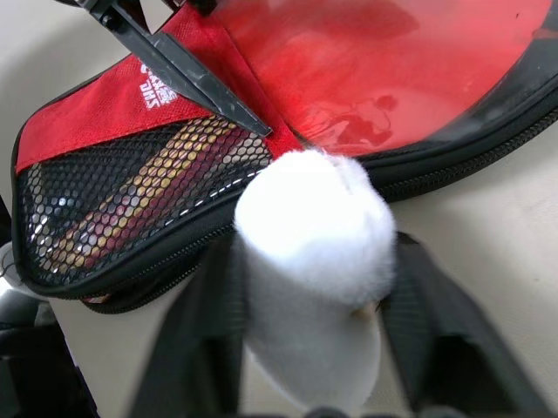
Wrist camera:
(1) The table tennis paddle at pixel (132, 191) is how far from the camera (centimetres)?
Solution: 14.0
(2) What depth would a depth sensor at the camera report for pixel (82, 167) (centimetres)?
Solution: 15.3
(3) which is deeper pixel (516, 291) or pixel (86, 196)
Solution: pixel (86, 196)
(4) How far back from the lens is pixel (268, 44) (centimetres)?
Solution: 15.2
